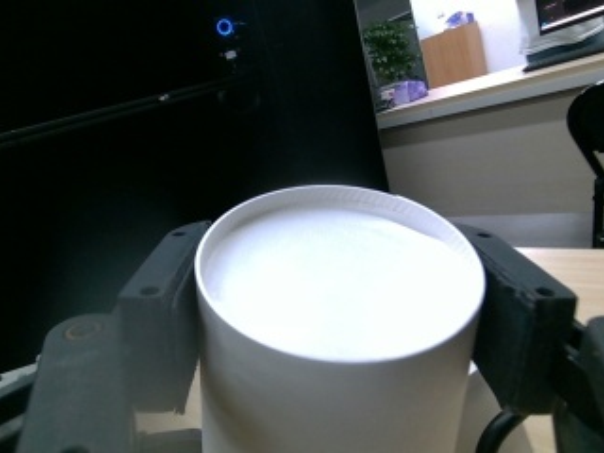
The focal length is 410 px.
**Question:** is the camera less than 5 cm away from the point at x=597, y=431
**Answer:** no

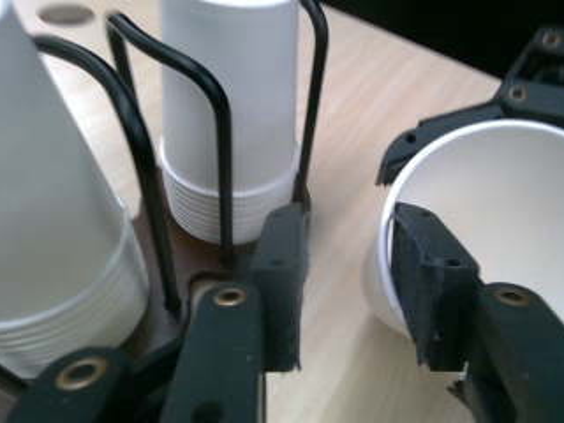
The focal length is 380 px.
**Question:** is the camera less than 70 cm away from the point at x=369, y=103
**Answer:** yes

